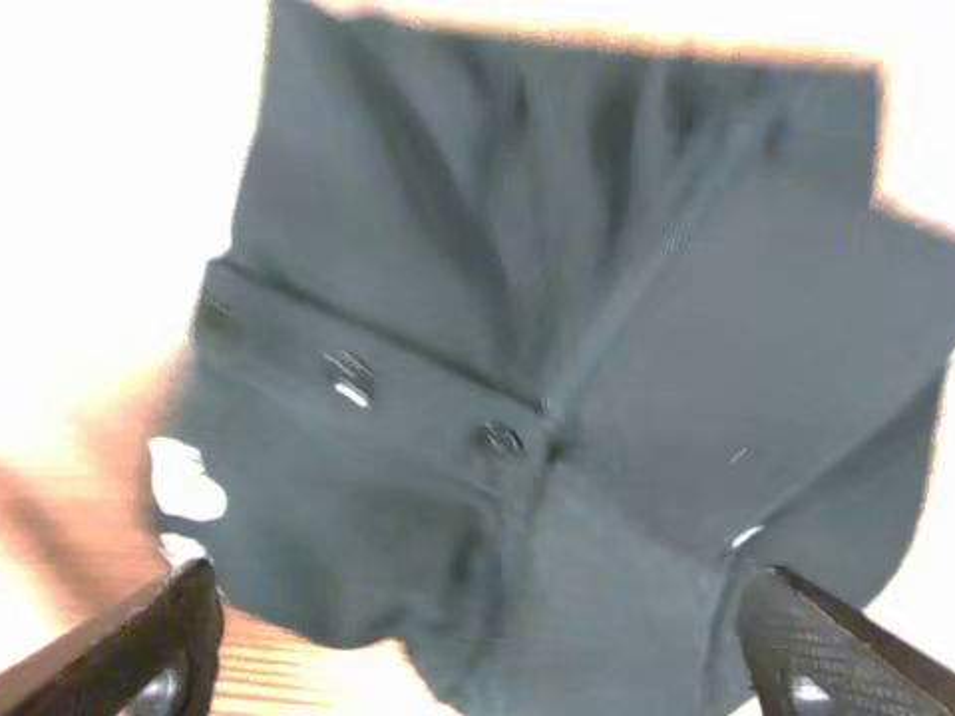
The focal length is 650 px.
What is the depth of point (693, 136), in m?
0.181
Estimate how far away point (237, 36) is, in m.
0.216
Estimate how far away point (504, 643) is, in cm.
21.9
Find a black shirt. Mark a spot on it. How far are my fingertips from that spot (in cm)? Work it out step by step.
Where the fingertips would meet: pixel (493, 593), depth ≈ 9.5 cm
Black shirt: pixel (542, 341), depth ≈ 20.2 cm
Ahead = object depth - fingertip depth = 20.2 - 9.5 = 10.7 cm
Right of the fingertips ≈ 1.5 cm
Down from the fingertips ≈ -4.0 cm
Total distance = √(ahead² + right² + down²) = √(10.7² + 1.5² + (-4.0)²) = 11.5 cm
